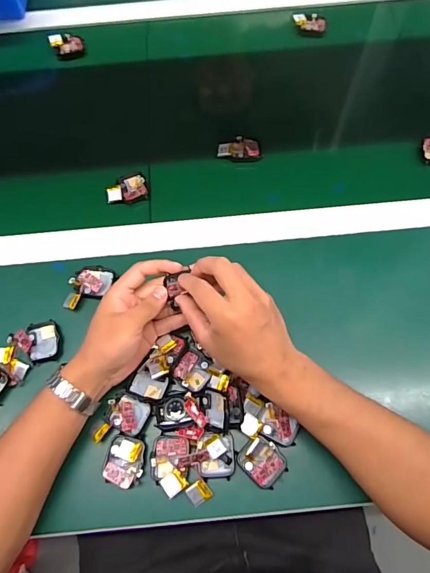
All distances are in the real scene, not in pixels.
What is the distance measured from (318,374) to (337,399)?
0.088ft

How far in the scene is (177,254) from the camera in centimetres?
50.5

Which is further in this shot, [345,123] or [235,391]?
[345,123]

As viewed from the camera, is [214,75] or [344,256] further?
[214,75]

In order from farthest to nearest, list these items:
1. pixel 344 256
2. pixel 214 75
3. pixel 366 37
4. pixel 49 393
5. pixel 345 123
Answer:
pixel 214 75 → pixel 345 123 → pixel 366 37 → pixel 344 256 → pixel 49 393

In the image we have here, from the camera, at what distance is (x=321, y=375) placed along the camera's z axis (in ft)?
1.244

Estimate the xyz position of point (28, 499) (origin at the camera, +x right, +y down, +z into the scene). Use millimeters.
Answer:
(-167, 191, 366)

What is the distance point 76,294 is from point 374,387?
0.349 m

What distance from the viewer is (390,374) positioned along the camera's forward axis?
44.4 centimetres

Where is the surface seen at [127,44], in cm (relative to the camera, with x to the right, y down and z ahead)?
(-13.9, -38.5, 64.9)

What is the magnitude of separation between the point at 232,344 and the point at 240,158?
296 mm

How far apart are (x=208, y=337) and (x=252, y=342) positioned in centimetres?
4.8

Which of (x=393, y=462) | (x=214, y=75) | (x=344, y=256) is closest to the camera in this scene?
(x=393, y=462)

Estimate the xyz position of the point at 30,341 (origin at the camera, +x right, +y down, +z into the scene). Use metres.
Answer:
(-0.205, 0.061, 0.452)

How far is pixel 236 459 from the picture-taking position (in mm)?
409

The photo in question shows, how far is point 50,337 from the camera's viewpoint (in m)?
0.468

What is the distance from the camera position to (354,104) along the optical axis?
0.876m

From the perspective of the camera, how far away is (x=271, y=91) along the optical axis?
1.163 m

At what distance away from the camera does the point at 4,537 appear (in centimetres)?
35.2

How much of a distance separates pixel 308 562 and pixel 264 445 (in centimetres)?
24.3

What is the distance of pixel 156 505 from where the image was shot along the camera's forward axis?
41.0cm

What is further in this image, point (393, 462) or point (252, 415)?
point (252, 415)

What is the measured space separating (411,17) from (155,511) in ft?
2.781
